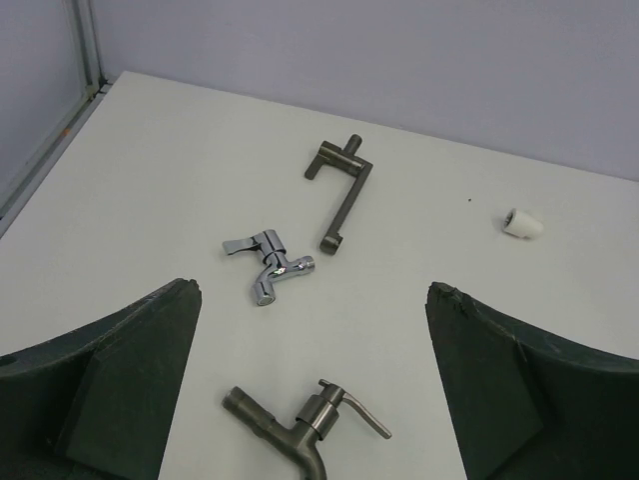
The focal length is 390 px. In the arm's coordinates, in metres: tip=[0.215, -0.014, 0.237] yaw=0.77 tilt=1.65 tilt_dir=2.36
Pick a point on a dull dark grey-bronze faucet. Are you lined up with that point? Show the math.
Dull dark grey-bronze faucet: pixel (318, 415)
Going straight down, the gripper lands at: (246, 460)
Offset right in the image ≈ 0.053 m
Offset up in the image ≈ 0.031 m
Image right, in the arm's axes = (cos(yaw), sin(yaw)) = (cos(0.77), sin(0.77)) = (0.718, 0.696)
Image up, in the arm's axes = (-sin(yaw), cos(yaw)) = (-0.696, 0.718)
Move = offset right · image right + offset up · image up = 0.053 · (0.718, 0.696) + 0.031 · (-0.696, 0.718) = (0.016, 0.059) m
Goal = tip + move = (0.215, -0.014) + (0.016, 0.059) = (0.231, 0.045) m
Length of the move = √(0.016² + 0.059²) = 0.061 m
Lined up (within 0.02 m)? 0.061 ≥ 0.02, so no
